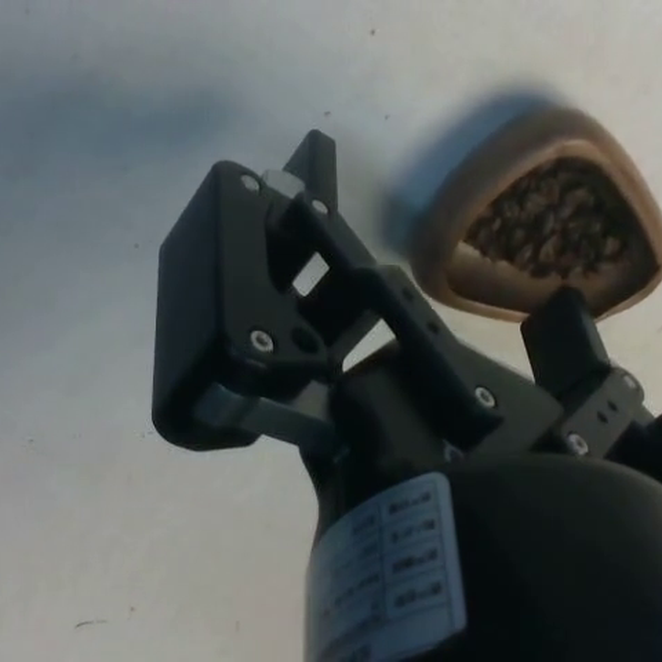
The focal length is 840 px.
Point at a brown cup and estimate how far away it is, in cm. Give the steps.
Location: (562, 141)
Edge pixels: (472, 311), (627, 156)
Span in pixels = sqrt((627 - 472)^2 + (311 - 156)^2) = 219 px
Actual span: about 7.2 cm
Depth = focal length * actual span / span in pixels = 840 * 7.2 / 219 = 27.6 cm
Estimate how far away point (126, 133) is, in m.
0.26
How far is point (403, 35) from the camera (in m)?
0.25
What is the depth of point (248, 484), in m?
0.39
